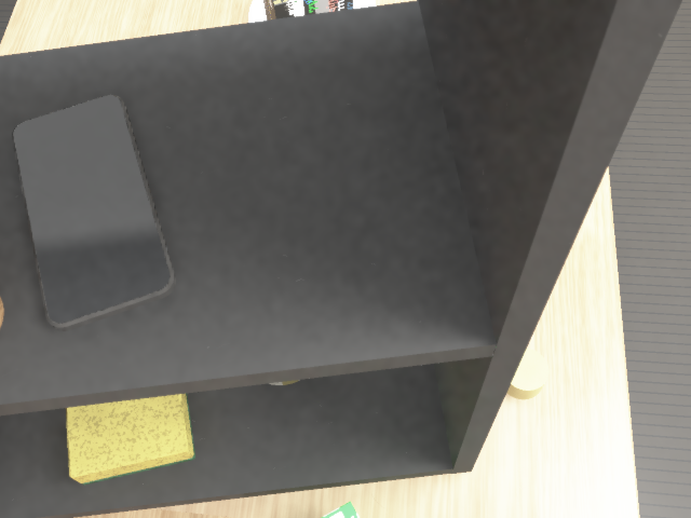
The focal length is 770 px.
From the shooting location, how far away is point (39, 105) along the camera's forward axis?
0.498 m

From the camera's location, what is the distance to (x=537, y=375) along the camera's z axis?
685mm

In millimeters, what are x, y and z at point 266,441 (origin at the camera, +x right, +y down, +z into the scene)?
(-70, 161, 675)

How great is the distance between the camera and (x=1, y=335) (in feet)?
1.381

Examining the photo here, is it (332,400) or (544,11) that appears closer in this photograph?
(544,11)

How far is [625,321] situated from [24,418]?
3.944 ft

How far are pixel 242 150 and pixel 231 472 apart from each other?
318 millimetres

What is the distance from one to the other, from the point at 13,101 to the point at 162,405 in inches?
11.35

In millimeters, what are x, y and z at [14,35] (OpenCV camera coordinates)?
(-415, -281, 948)

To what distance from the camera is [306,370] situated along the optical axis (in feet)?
1.340

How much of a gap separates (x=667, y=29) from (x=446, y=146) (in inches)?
10.20

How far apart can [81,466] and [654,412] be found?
1.148m

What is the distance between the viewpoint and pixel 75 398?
40.7cm

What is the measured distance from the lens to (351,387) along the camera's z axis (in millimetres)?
695

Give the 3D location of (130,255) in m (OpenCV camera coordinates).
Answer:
(-0.122, -0.002, 0.432)

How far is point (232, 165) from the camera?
468 mm

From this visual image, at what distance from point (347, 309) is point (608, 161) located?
0.620ft

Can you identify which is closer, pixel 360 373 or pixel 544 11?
pixel 544 11

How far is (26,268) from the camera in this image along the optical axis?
44.0 centimetres

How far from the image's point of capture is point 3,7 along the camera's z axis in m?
2.047
